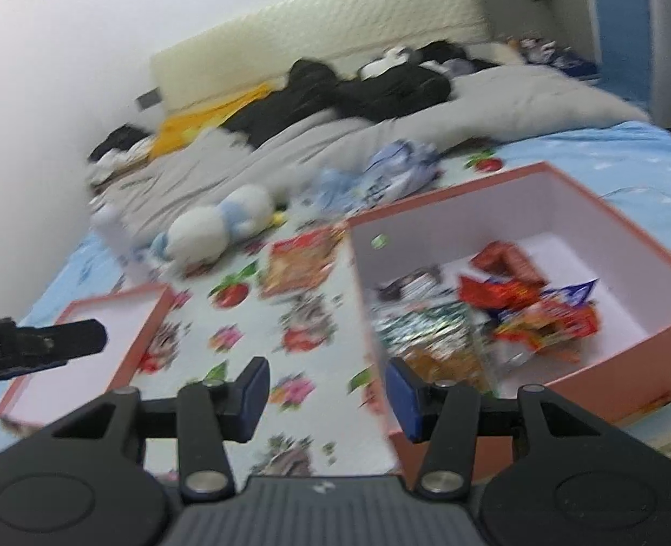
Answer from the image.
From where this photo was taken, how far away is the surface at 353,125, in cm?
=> Somewhere near 96.8 cm.
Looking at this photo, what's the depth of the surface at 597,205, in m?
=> Maybe 0.398 m.
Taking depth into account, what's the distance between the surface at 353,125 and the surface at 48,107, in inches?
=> ~68.1 in
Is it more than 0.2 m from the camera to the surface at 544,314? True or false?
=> true
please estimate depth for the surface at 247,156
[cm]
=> The camera is 108.4 cm from the surface at 247,156.
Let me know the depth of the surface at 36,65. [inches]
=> About 57.6 in.
